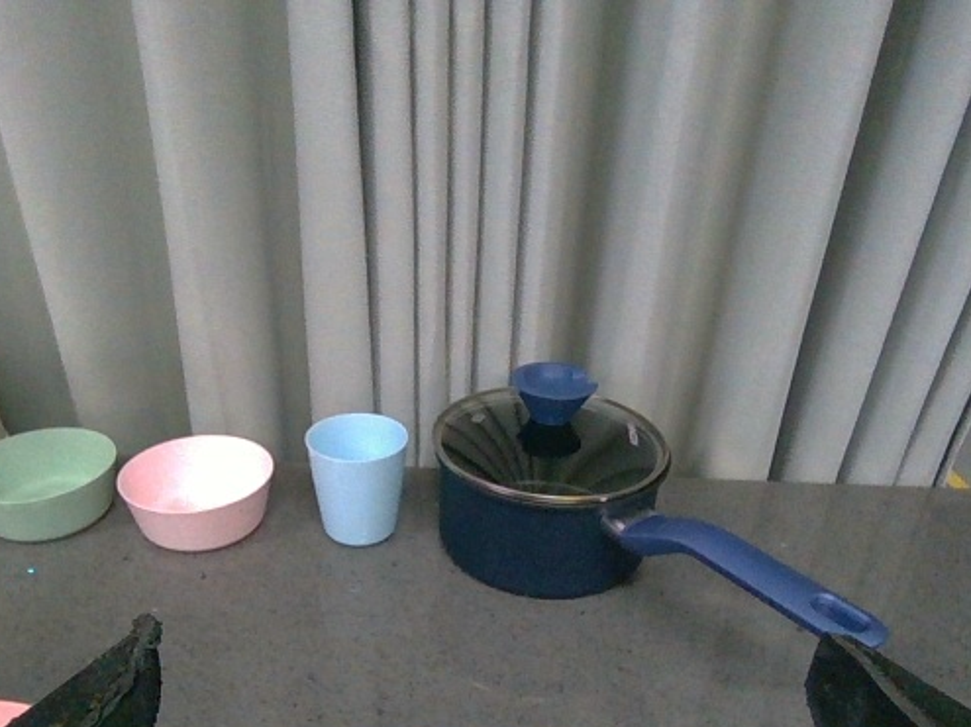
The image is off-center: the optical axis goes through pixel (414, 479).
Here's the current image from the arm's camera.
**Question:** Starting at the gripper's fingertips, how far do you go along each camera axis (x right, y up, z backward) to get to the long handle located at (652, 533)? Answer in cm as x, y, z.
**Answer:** 13.3, -1.0, -36.3

